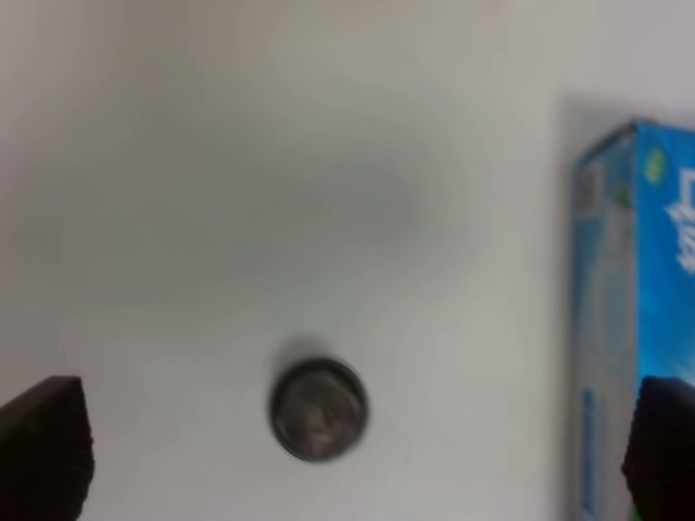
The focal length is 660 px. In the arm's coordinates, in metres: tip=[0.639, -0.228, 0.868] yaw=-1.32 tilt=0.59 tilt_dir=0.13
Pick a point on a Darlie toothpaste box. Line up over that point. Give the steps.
Darlie toothpaste box: pixel (633, 306)
Going straight down, the gripper lands at: (328, 410)
Offset right in the picture ≈ 0.088 m
Offset up in the picture ≈ 0.030 m
Picture right, in the arm's axes = (cos(yaw), sin(yaw)) = (cos(-1.32), sin(-1.32)) = (0.248, -0.969)
Picture up, in the arm's axes = (-sin(yaw), cos(yaw)) = (0.969, 0.248)
Move = offset right · picture right + offset up · picture up = 0.088 · (0.248, -0.969) + 0.030 · (0.969, 0.248) = (0.051, -0.078) m
New position = tip + move = (0.639, -0.228) + (0.051, -0.078) = (0.690, -0.306) m
Distance to move = √(0.051² + (-0.078)²) = 0.093 m
Lined up before the move (within 0.02 m)? 0.093 ≥ 0.02, so no
